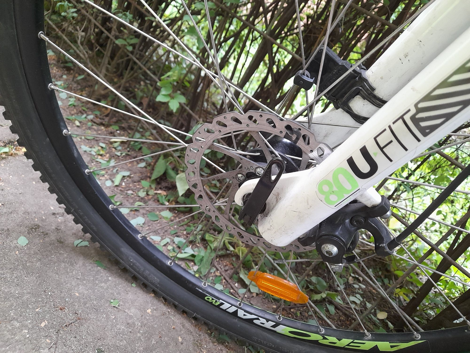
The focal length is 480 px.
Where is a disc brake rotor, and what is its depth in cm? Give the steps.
Pixel: (244, 164)
Opposite edges: (204, 211), (286, 119)
Span in pixels = √((286 - 204)² + (211 - 119)²) = 123 px
Physical span ≈ 13.4 cm
Distance from the camera = focal length × physical span / span in pixels = 480 × 13.4 / 123 = 52.3 cm
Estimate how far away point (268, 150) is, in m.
0.509
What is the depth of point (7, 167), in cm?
71.8
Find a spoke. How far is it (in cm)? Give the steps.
Pixel: (108, 86)
Opposite edges: (41, 34), (186, 144)
Span in pixels = √((186 - 41)² + (144 - 34)²) = 182 px
Physical span ≈ 20.7 cm
Distance from the camera = focal length × physical span / span in pixels = 480 × 20.7 / 182 = 54.6 cm
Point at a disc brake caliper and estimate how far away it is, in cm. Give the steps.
Pixel: (347, 233)
Opposite edges: (302, 243), (389, 213)
Span in pixels = √((389 - 302)² + (243 - 213)²) = 92 px
Physical span ≈ 9.4 cm
Distance from the camera = focal length × physical span / span in pixels = 480 × 9.4 / 92 = 49.0 cm
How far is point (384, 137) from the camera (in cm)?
42.5
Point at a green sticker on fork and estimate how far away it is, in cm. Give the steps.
Pixel: (337, 186)
Opposite edges: (322, 199), (352, 175)
Span in pixels = √((352 - 322)² + (199 - 175)²) = 38 px
Physical span ≈ 3.7 cm
Distance from the camera = focal length × physical span / span in pixels = 480 × 3.7 / 38 = 46.7 cm
